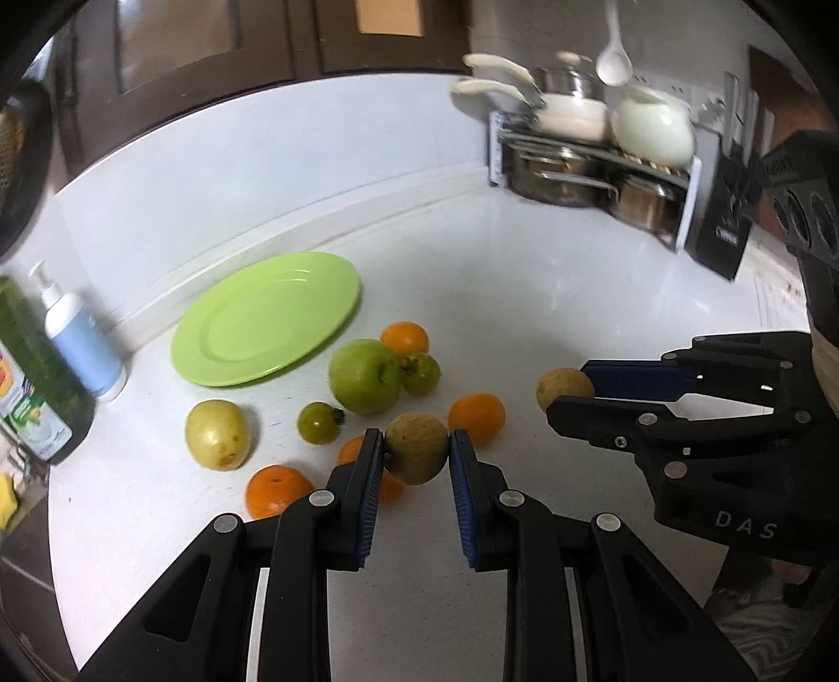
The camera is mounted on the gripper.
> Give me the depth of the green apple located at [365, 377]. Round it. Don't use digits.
Twenty centimetres.
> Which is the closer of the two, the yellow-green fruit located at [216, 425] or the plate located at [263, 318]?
The yellow-green fruit.
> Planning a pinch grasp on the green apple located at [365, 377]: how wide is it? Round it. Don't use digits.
Five centimetres.
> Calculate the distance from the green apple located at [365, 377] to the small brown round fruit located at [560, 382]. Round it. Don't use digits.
Eleven centimetres.
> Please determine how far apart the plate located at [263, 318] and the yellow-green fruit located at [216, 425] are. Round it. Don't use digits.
Sixteen centimetres.
